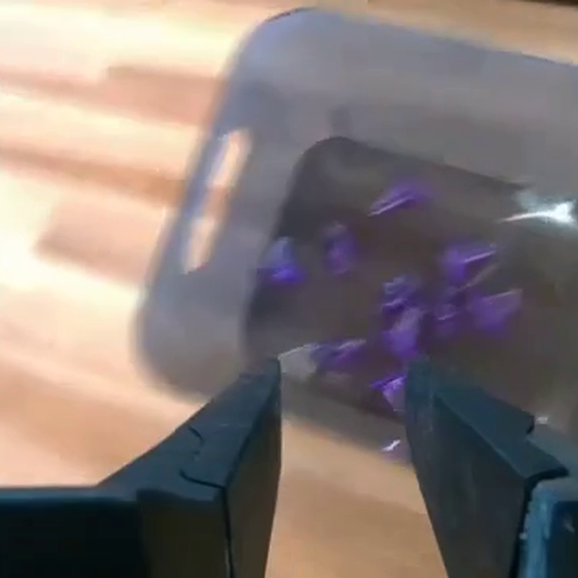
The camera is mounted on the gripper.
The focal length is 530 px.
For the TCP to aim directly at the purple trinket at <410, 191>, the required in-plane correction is 4.1 cm right and 1.2 cm up.
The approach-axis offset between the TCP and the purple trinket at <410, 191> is 15.3 cm.
